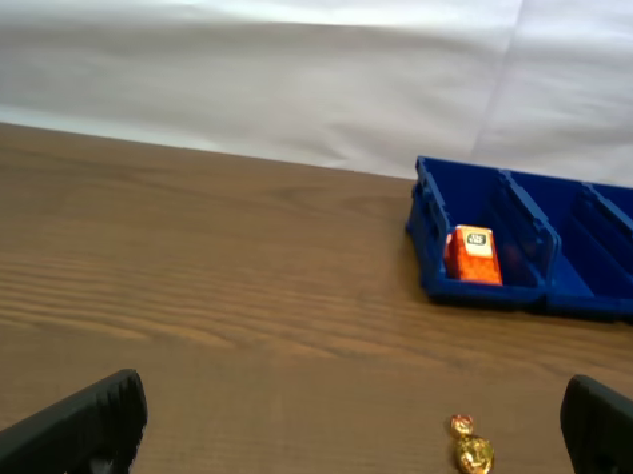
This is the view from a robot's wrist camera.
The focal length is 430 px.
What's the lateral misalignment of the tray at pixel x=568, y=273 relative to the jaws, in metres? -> 0.221 m right
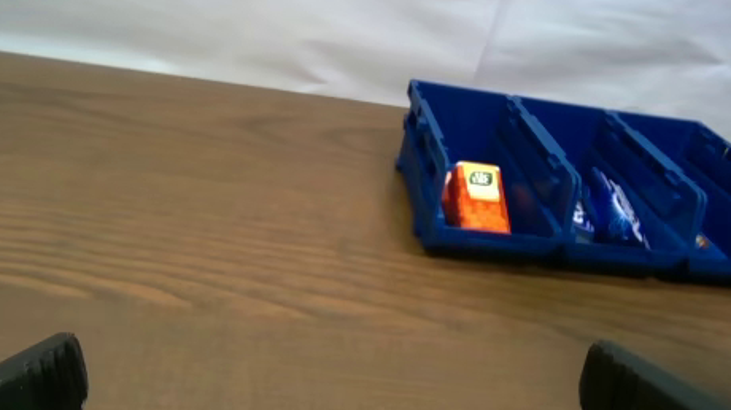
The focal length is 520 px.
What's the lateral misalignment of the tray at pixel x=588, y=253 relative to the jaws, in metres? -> 0.181 m right
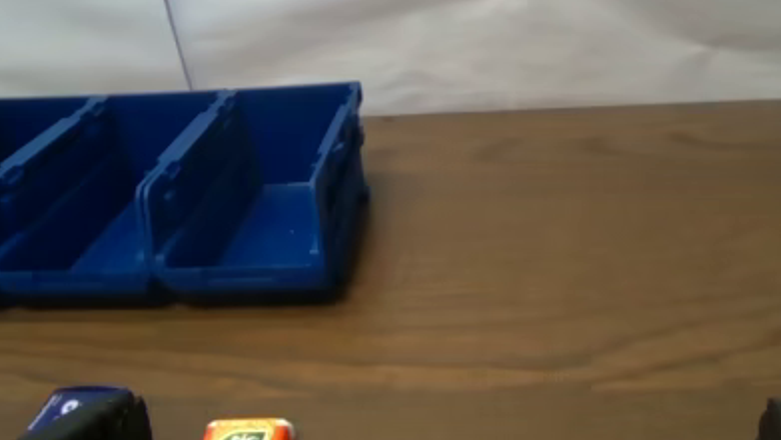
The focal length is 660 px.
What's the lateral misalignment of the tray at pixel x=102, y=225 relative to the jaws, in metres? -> 0.261 m left
